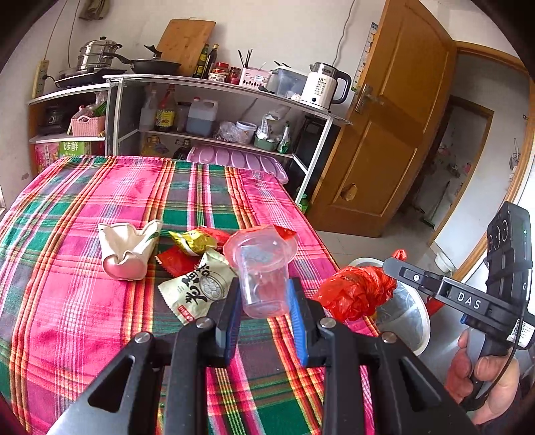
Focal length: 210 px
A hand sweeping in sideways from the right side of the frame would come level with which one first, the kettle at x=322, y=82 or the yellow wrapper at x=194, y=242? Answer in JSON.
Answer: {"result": "the kettle"}
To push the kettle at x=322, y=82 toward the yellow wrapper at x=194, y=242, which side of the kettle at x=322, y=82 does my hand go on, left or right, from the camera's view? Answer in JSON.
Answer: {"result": "right"}
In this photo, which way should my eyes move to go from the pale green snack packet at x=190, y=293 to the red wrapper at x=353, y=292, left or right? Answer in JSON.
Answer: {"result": "right"}
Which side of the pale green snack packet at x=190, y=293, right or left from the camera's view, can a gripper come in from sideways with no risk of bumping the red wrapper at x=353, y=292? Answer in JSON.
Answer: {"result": "left"}
